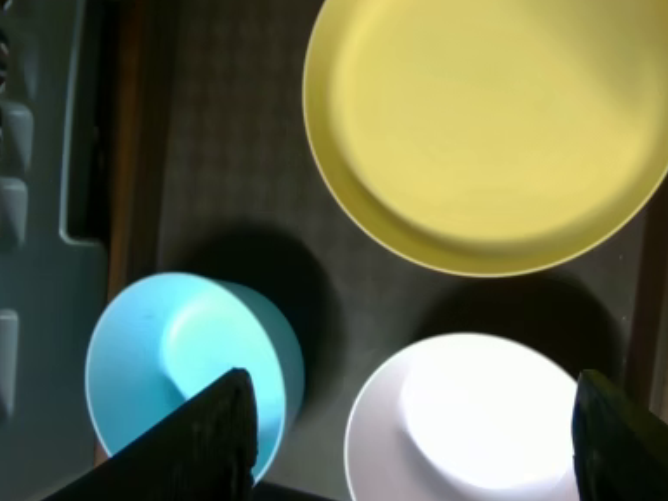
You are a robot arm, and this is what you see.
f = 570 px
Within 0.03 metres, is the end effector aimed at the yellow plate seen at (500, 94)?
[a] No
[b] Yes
a
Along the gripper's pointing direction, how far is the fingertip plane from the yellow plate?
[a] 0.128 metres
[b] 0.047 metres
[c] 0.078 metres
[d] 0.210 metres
d
